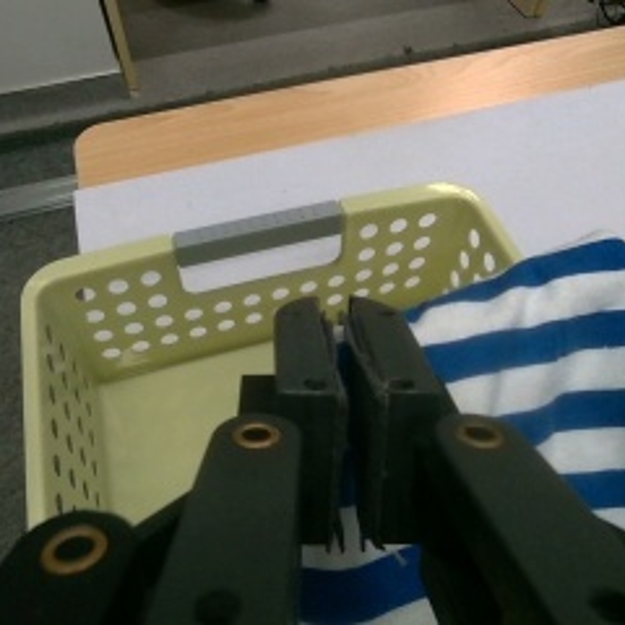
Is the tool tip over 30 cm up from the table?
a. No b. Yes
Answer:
a. No
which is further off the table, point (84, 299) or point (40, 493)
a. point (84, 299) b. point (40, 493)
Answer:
b. point (40, 493)
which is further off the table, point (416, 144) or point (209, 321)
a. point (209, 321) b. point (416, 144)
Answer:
a. point (209, 321)
